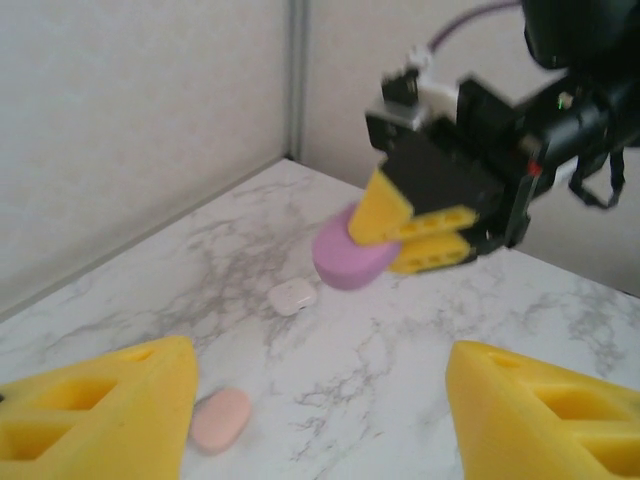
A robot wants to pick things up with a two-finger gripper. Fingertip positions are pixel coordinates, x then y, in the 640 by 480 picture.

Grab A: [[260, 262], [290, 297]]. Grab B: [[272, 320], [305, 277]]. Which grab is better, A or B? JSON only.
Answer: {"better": "B", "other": "finger_hits_object"}

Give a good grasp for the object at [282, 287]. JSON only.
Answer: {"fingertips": [[278, 282], [307, 316]]}

